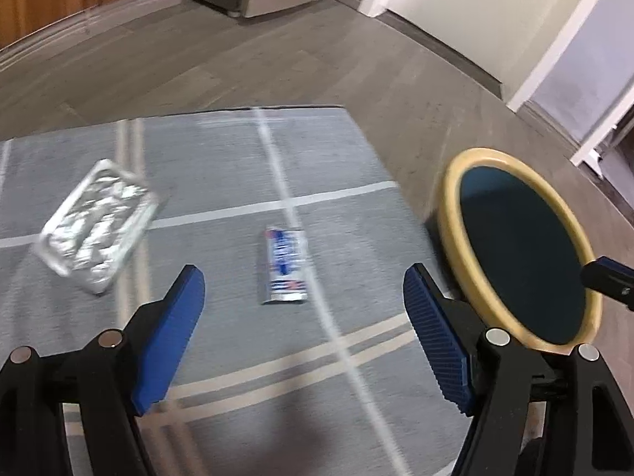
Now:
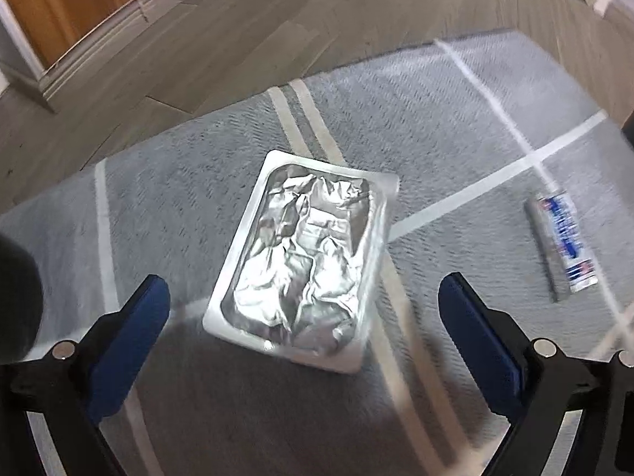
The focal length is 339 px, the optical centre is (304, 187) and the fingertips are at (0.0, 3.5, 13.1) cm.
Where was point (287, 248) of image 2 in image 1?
[86, 214]
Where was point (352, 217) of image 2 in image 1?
[128, 207]
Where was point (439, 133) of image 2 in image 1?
[212, 172]
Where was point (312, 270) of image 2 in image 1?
[94, 231]
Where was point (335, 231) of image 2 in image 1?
[115, 212]
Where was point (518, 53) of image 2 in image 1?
[325, 126]
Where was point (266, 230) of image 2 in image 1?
[79, 202]
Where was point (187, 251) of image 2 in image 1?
[39, 206]
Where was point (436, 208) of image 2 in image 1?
[188, 217]
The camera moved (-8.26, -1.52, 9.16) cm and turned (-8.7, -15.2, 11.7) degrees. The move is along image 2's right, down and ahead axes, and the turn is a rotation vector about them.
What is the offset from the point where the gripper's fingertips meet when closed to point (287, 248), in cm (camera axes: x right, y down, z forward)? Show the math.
In image 1: (86, 214)
Lens distortion: too large to triangulate
Depth ~ 14.4 cm
Right of the camera = (x - centre x) * depth / focal length = (287 - 304) * 14.4 / 339 = -0.7 cm
Down from the camera = (y - centre y) * depth / focal length = (248 - 187) * 14.4 / 339 = 2.6 cm
Offset = (right, down, depth) - fingertips = (-0.7, 2.6, 14.4) - (0.0, 3.5, 13.1) = (-0.7, -0.9, 1.3) cm
Between the fingers? no
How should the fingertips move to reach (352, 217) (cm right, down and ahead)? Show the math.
In image 1: (128, 207)
Lens distortion: too large to triangulate
Depth ~ 15.4 cm
Right of the camera = (x - centre x) * depth / focal length = (352 - 304) * 15.4 / 339 = 2.2 cm
Down from the camera = (y - centre y) * depth / focal length = (217 - 187) * 15.4 / 339 = 1.4 cm
Offset = (right, down, depth) - fingertips = (2.2, 1.4, 15.4) - (0.0, 3.5, 13.1) = (2.2, -2.1, 2.3) cm
Between the fingers? no
